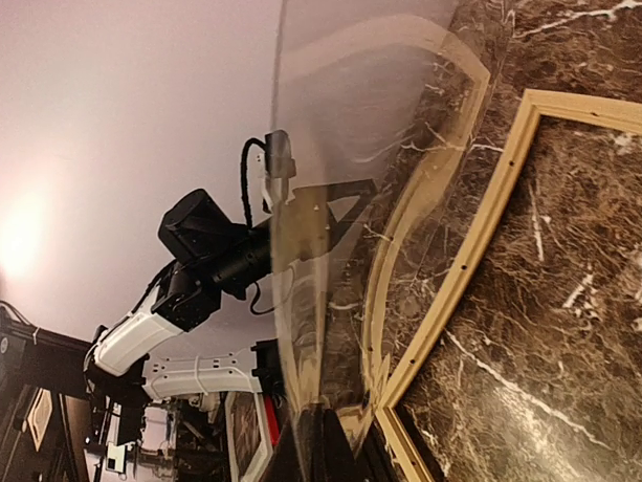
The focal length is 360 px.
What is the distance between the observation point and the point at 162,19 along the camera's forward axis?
0.473 m

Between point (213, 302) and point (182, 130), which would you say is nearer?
point (213, 302)

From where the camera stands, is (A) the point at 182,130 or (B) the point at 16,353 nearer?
(A) the point at 182,130

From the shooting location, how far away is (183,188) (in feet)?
1.987

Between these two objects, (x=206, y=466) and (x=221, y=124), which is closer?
(x=221, y=124)

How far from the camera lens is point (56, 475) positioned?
279.1 cm

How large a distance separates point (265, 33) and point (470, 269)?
0.482 metres

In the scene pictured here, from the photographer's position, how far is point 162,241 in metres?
0.355

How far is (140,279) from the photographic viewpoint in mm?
659

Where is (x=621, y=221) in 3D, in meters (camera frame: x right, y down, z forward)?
(0.254, -0.016, 0.229)

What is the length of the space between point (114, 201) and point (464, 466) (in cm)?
67.3

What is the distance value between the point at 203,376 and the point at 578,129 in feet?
1.932

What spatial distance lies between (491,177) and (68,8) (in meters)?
0.704

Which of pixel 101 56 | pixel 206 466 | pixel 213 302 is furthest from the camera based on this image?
pixel 206 466

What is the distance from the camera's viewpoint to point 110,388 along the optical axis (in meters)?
0.456

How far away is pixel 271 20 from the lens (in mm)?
519

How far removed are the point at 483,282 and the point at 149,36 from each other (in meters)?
0.610

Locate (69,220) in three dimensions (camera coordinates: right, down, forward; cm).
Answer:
(-48.0, -4.0, 57.0)

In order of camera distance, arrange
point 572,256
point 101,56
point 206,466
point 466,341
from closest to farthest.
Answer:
point 572,256, point 466,341, point 101,56, point 206,466

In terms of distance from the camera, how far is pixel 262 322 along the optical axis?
76.0 centimetres

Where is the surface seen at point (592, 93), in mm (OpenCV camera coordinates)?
(273, -147, 268)

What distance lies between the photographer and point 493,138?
1.306 ft

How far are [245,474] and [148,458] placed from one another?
2.768 meters
